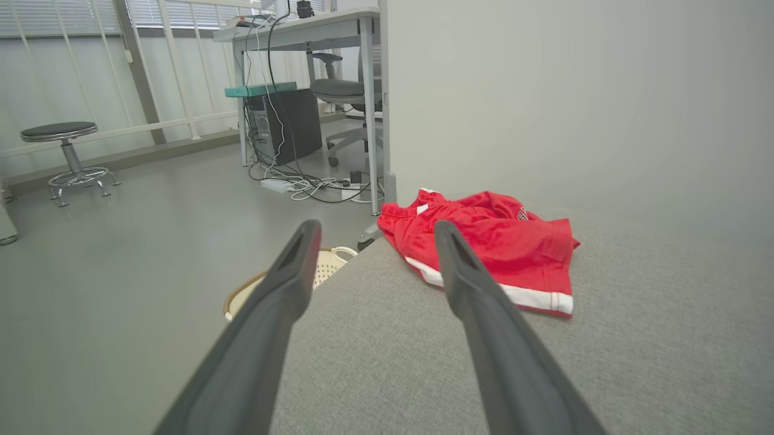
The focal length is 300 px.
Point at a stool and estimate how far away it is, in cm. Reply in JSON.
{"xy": [63, 132], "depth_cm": 156.6}
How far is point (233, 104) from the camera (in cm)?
255.1
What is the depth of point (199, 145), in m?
2.417
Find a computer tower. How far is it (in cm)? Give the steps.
Location: (294, 103)
Edges: (247, 132), (319, 122)
Size in the image = sqrt((319 - 247)^2 + (132 - 122)^2) = 73 px
True size ≈ 47.9 cm
Depth = focal length * true size / size in the image = 300 * 47.9 / 73 = 196.8 cm
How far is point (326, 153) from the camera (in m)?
2.116
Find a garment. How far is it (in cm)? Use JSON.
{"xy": [522, 245], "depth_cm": 32.7}
